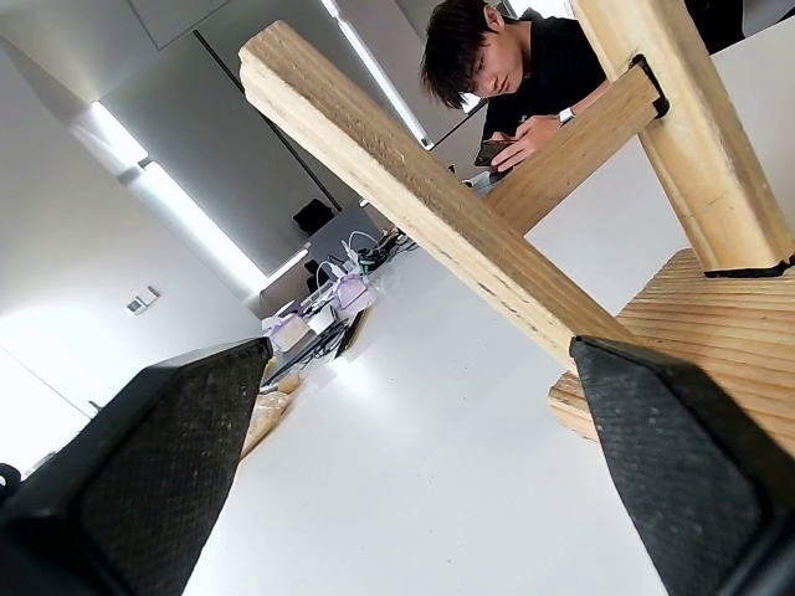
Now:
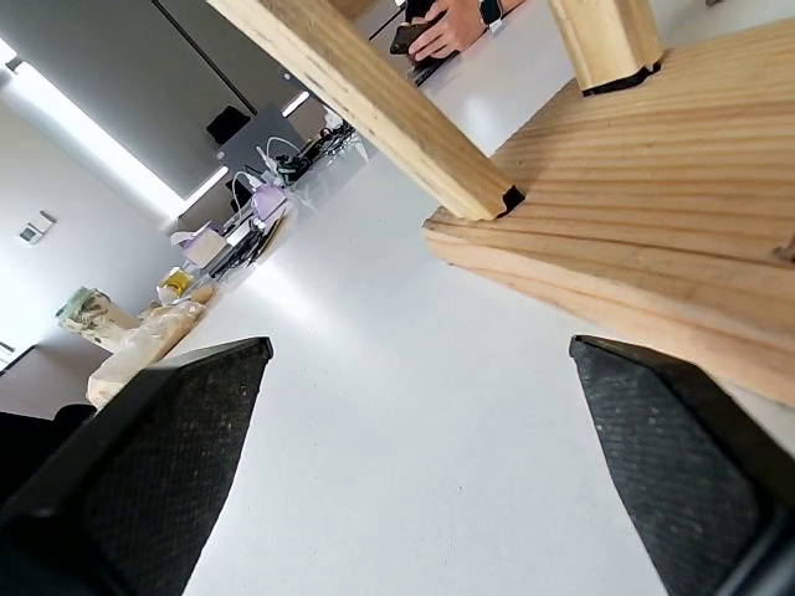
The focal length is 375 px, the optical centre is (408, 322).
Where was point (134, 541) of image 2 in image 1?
on the gripper
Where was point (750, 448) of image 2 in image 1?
on the gripper
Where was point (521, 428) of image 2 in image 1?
out of view
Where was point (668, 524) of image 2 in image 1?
on the gripper
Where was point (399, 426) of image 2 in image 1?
out of view
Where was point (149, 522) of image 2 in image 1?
on the gripper
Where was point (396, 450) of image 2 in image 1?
out of view
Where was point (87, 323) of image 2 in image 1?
hidden
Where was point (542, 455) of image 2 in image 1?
out of view
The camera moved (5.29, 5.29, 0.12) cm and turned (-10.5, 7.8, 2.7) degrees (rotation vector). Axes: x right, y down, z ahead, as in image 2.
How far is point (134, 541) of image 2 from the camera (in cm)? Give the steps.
Same point in image 1: it moves with the camera, so can't triangulate
Estimated depth ≈ 5.3 cm
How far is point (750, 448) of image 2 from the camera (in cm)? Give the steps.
Same point in image 1: it moves with the camera, so can't triangulate
Estimated depth ≈ 5.0 cm
